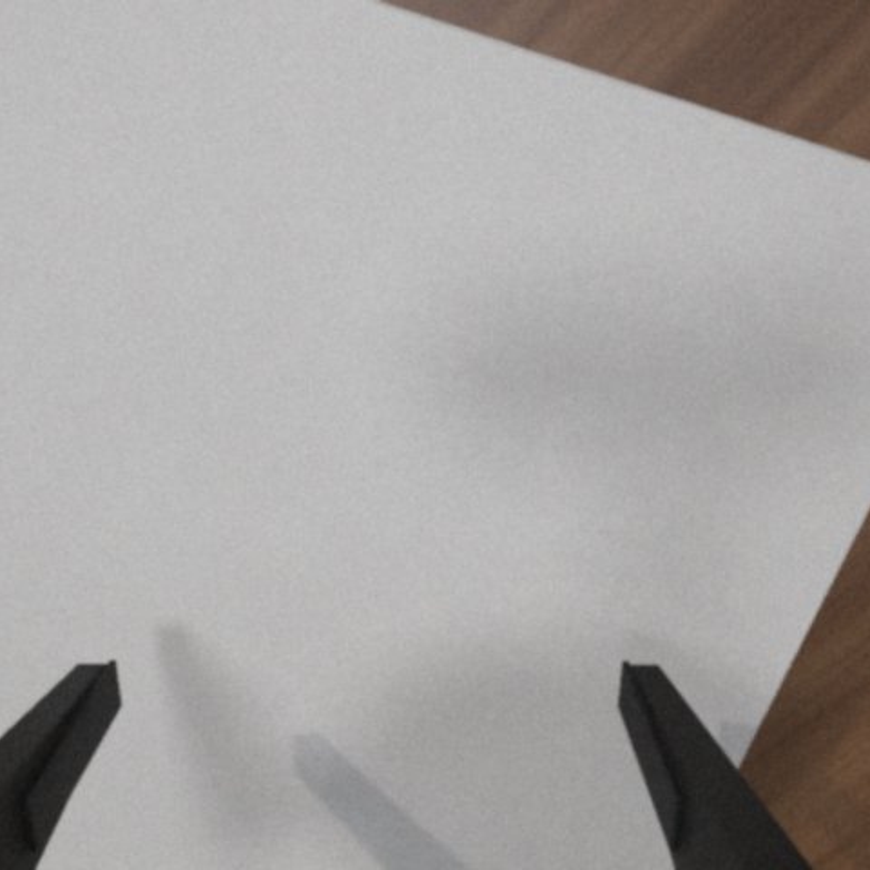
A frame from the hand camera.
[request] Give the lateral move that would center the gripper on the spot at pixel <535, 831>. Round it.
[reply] Right: 4 centimetres.
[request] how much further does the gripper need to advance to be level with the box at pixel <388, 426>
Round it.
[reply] 3 centimetres.
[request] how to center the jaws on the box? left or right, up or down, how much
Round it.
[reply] Right: 0 centimetres; up: 4 centimetres.
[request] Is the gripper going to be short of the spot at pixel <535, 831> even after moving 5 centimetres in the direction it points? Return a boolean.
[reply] False
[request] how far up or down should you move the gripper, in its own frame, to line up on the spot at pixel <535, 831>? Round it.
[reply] Down: 6 centimetres.
